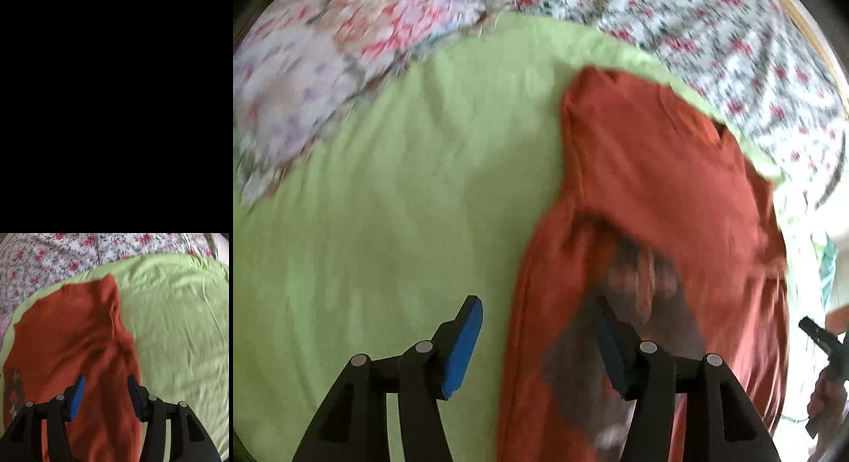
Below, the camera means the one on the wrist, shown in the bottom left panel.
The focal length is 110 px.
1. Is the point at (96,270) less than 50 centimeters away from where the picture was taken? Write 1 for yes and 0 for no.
1
